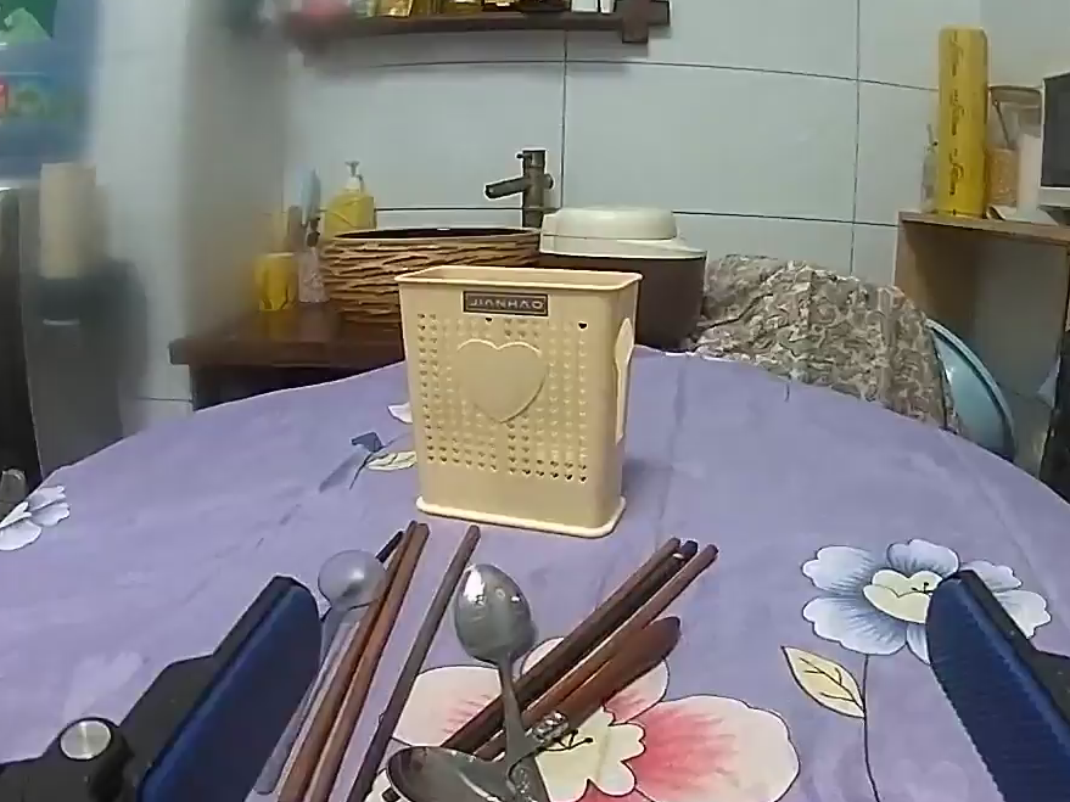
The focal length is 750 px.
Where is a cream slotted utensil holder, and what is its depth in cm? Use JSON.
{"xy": [516, 362], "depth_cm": 43.2}
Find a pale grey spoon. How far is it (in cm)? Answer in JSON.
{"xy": [489, 609], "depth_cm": 32.6}
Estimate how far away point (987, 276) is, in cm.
142.8
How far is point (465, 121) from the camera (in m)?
1.41
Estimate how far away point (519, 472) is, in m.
0.45
